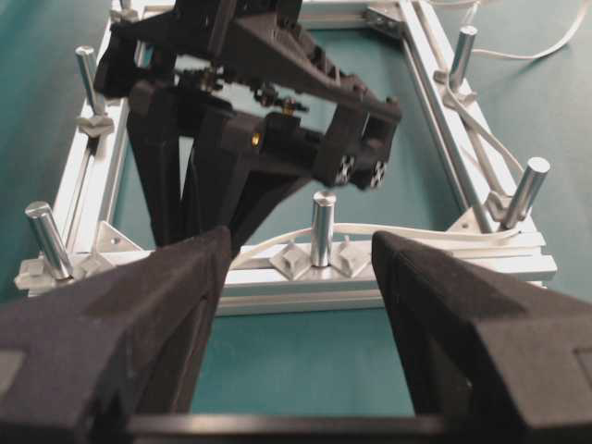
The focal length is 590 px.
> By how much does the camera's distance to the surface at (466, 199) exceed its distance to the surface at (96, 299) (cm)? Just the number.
29.8
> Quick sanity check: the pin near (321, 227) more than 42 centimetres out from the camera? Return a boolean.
False
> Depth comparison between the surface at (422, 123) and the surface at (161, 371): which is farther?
surface at (422, 123)
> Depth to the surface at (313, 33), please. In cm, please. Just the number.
57.7
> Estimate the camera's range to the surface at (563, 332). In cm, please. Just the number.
8.9
